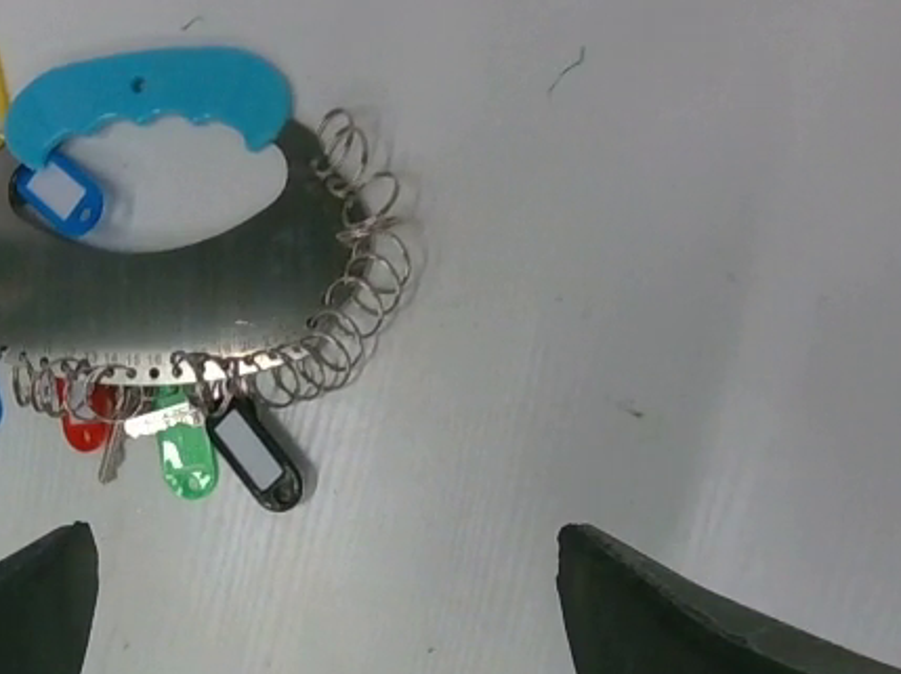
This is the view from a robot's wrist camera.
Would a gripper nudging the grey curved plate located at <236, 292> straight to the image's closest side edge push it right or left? left
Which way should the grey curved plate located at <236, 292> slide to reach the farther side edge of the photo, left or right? right
